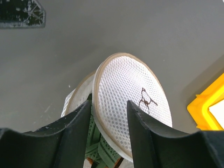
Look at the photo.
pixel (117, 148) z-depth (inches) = 5.5
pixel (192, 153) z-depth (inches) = 1.5
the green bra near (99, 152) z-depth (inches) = 6.1
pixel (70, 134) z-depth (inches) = 2.9
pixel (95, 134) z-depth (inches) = 6.4
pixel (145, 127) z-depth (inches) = 3.1
